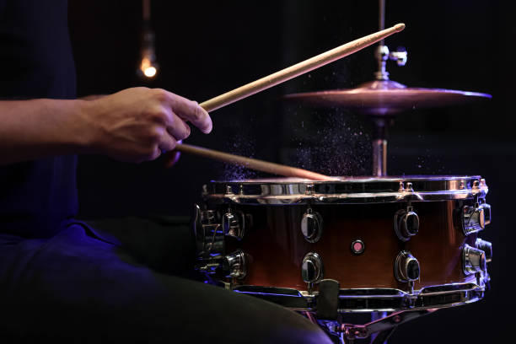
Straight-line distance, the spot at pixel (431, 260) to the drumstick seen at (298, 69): 0.309 m.
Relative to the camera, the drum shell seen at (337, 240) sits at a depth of 1.080 m.
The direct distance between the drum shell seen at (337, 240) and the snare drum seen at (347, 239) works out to 0.013 m.
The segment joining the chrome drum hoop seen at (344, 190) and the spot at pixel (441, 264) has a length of 0.173 m.
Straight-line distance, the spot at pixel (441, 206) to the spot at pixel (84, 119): 0.478 m.
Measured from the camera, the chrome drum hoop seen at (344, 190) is 1.061 m away.
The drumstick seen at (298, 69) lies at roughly 1.098 m from the camera.
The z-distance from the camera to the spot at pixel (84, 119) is 0.990 m.
